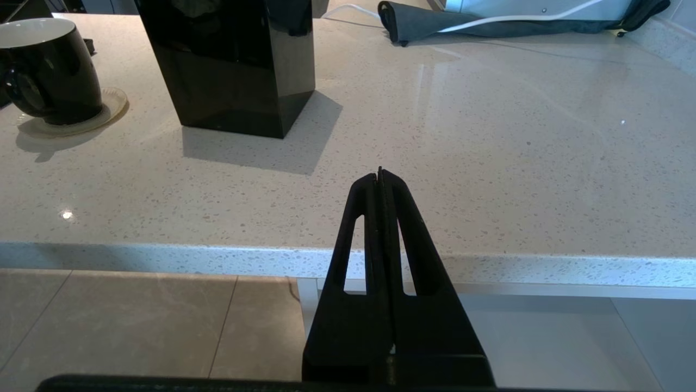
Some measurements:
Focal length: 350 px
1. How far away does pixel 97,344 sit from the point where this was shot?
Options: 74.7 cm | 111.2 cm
111.2 cm
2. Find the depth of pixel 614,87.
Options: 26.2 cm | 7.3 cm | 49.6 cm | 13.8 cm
49.6 cm
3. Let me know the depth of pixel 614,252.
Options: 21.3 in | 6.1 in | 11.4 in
11.4 in
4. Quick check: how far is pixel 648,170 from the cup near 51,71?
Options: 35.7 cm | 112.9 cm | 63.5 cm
63.5 cm
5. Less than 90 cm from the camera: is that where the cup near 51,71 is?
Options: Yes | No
Yes
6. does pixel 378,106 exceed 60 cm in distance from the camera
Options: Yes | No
No
